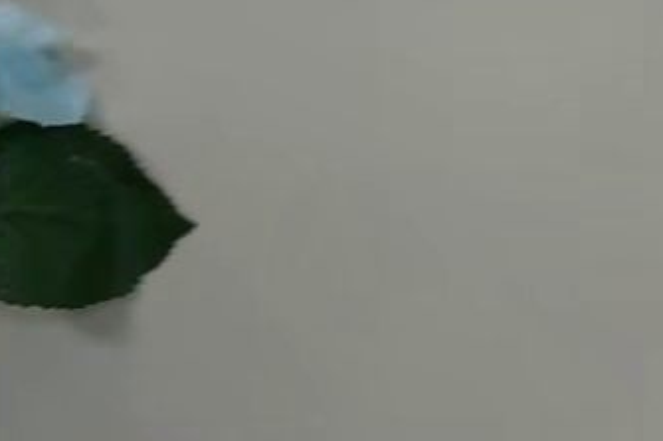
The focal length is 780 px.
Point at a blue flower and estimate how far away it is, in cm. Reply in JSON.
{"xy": [4, 64], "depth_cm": 33.2}
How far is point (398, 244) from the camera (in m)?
0.327
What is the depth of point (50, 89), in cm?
34.4
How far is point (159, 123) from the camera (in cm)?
34.7
